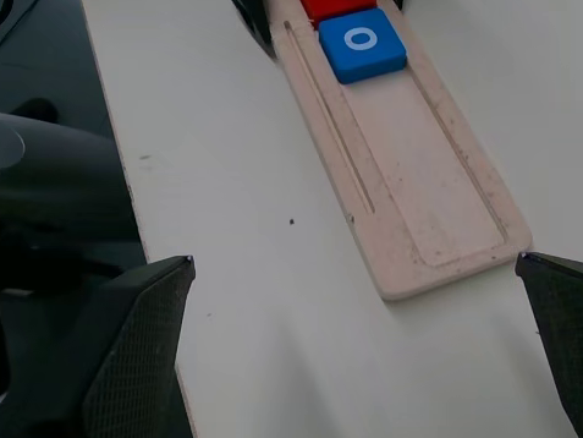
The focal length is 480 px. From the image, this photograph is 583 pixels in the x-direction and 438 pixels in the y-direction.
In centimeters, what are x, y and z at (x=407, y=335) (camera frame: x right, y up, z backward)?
(4.1, -4.1, -16.6)

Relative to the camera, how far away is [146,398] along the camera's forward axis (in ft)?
0.247

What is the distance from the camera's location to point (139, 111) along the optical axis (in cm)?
22.7

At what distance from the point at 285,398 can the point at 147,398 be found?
0.096m

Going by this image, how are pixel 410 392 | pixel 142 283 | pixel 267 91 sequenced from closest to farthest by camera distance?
pixel 142 283, pixel 410 392, pixel 267 91

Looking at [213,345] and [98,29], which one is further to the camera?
[98,29]

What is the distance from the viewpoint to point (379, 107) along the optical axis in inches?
8.21

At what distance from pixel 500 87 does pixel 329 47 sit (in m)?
0.078

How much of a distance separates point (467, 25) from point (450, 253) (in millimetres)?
119

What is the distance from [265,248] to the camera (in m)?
0.188

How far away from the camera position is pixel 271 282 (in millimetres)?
182

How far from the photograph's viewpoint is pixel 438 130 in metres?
0.200

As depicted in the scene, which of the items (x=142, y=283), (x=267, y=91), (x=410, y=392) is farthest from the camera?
(x=267, y=91)

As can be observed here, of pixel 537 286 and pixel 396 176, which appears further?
pixel 396 176

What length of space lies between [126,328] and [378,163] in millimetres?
145

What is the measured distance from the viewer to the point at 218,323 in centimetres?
17.8

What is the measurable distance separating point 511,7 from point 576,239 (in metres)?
0.120

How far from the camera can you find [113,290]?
0.077m

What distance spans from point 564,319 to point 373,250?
0.093 metres

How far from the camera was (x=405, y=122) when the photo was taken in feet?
0.668

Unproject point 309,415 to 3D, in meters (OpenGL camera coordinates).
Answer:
(0.006, -0.066, -0.160)

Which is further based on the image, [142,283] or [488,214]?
[488,214]

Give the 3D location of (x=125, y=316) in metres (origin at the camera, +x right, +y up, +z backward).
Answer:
(-0.024, -0.014, -0.071)
